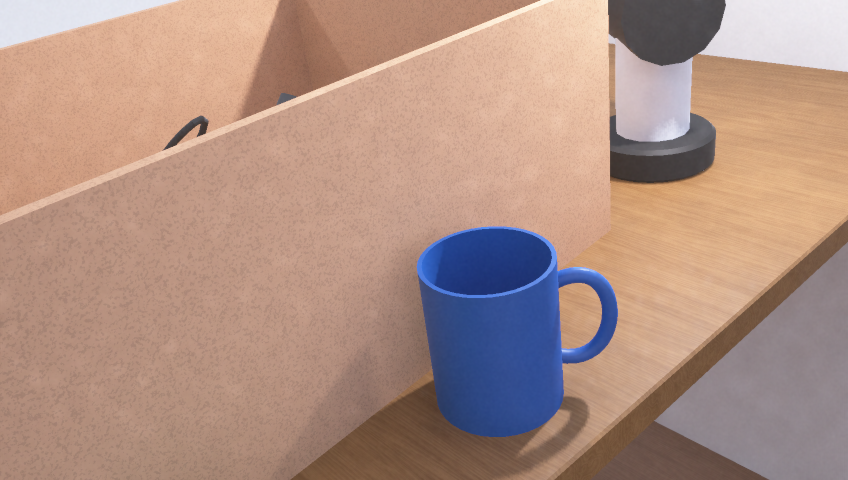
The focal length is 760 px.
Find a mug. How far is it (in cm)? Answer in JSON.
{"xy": [502, 333], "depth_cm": 43.9}
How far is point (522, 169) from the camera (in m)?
0.565
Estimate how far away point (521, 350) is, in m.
0.447
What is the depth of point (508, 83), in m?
0.527
